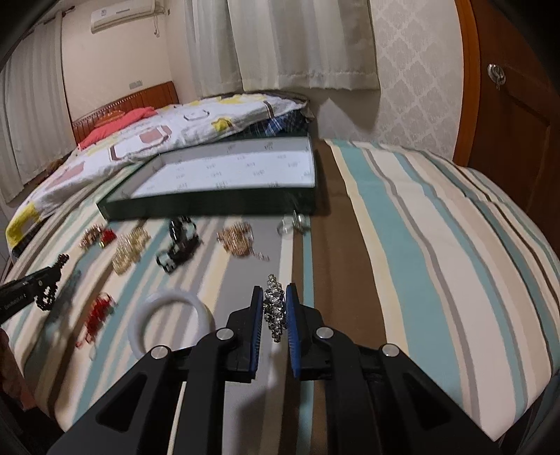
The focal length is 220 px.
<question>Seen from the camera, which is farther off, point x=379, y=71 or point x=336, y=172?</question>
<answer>Point x=379, y=71.</answer>
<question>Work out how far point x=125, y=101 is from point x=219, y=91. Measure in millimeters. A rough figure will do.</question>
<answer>1614 mm.</answer>
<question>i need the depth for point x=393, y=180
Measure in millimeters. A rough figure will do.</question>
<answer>277 mm.</answer>
